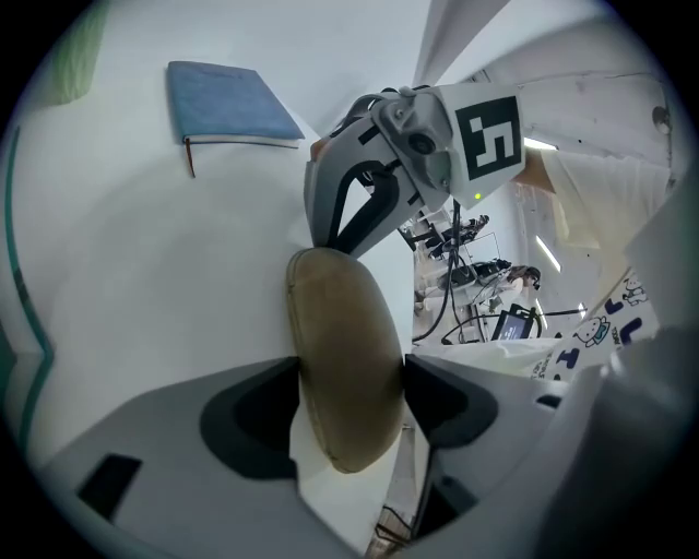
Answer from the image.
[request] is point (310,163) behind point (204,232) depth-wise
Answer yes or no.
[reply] Yes.
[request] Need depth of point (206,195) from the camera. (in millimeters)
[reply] It's about 93 millimetres away.
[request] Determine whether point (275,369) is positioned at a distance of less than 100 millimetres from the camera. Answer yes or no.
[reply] Yes.
